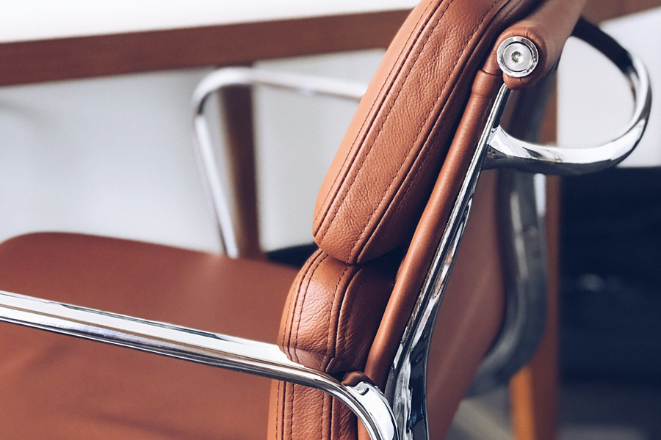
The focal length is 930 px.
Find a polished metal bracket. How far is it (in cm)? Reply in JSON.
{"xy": [588, 155], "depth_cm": 85.7}
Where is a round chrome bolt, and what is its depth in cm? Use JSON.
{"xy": [518, 56], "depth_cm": 67.5}
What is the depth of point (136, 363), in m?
1.02
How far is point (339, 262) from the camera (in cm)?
74.5
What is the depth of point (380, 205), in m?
0.71
